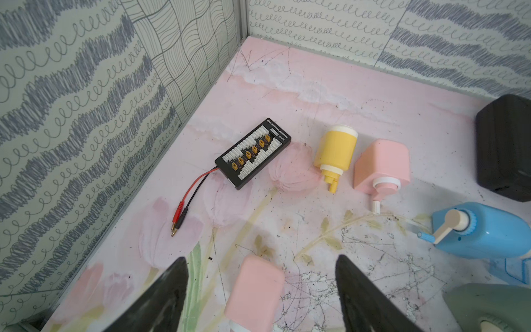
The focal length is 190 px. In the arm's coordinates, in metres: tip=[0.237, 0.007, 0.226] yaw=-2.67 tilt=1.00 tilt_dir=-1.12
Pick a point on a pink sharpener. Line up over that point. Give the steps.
Pink sharpener: pixel (254, 290)
Where the gripper would land: (259, 272)
Offset right in the picture ≈ -0.005 m
Offset up in the picture ≈ -0.015 m
Picture right, in the arm's axes = (cos(yaw), sin(yaw)) = (cos(-2.67), sin(-2.67)) = (-0.891, -0.454)
Picture up, in the arm's axes = (-sin(yaw), cos(yaw)) = (0.454, -0.891)
Move = offset right · picture right + offset up · picture up = -0.005 · (-0.891, -0.454) + (-0.015) · (0.454, -0.891) = (-0.002, 0.016) m
New position = tip + move = (0.237, 0.007) + (-0.002, 0.016) = (0.235, 0.023) m
Length of the move = √((-0.002)² + 0.016²) = 0.016 m
Lined up before moving (within 0.02 m)? 0.016 < 0.02, so yes
